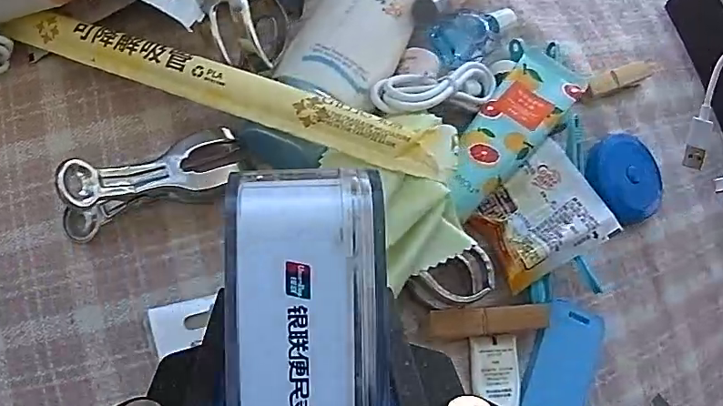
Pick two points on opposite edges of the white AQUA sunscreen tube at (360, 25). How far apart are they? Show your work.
True size ≈ 4.5 cm
Edges: (319, 2), (402, 49)
Size in the image = √((402 - 319)² + (49 - 2)²) = 95 px
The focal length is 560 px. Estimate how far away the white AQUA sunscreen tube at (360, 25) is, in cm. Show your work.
Depth = focal length × true size / size in the image = 560 × 4.5 / 95 = 26.5 cm
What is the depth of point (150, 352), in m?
0.208
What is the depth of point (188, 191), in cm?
21.2
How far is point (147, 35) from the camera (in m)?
0.254
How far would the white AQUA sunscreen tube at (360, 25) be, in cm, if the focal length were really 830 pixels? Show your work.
Depth = focal length × true size / size in the image = 830 × 4.5 / 95 = 39.3 cm
